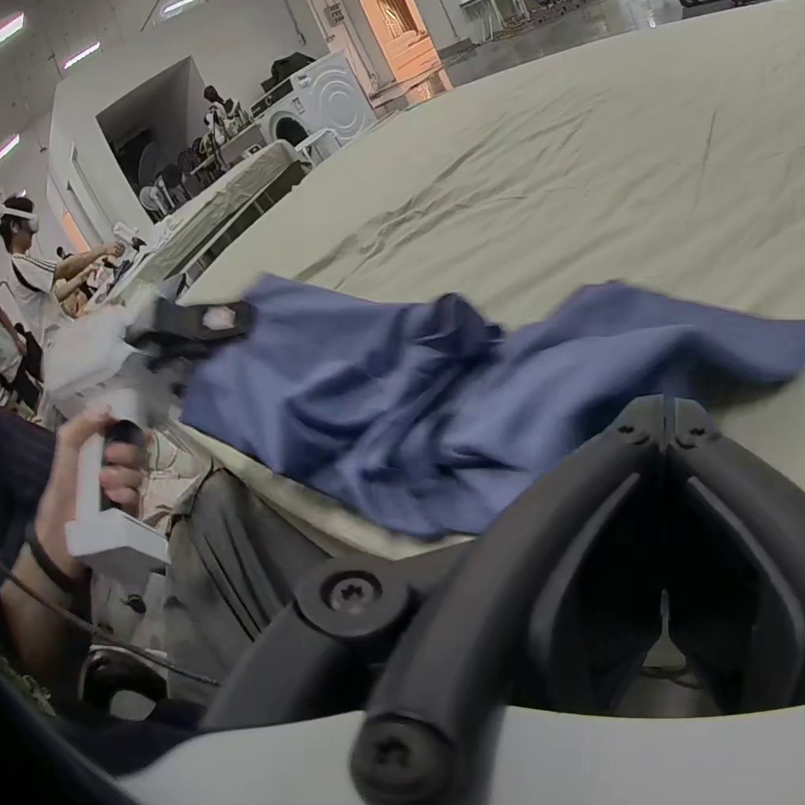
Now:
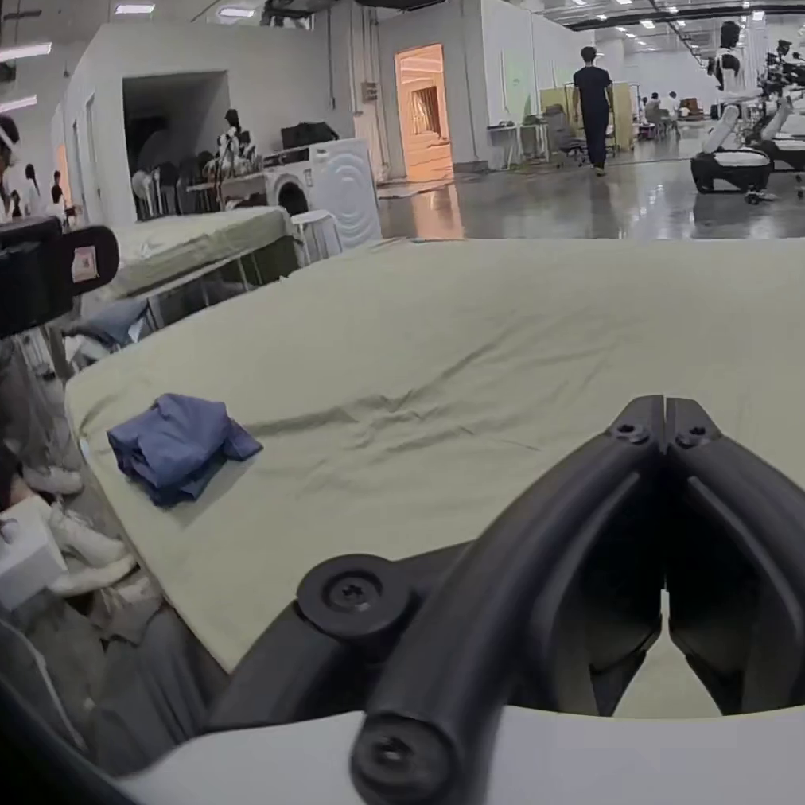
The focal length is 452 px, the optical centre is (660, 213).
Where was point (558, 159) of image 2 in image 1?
[539, 14]
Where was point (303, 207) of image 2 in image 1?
[302, 134]
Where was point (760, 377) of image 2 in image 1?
[731, 94]
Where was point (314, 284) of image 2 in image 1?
[323, 176]
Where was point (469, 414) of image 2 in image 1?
[465, 195]
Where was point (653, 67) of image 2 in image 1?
out of view
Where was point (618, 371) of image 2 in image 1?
[597, 123]
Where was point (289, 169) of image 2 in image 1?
[278, 107]
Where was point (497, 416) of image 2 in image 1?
[489, 187]
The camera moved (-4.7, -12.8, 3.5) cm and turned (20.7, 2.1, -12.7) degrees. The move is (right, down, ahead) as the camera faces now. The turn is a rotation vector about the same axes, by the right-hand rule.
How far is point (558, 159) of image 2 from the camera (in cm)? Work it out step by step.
Match in image 1: (539, 14)
Lens distortion: too large to triangulate
Depth ≈ 765.0 cm
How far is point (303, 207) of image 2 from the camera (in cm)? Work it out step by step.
Match in image 1: (302, 134)
Lens distortion: too large to triangulate
Depth ≈ 232.4 cm
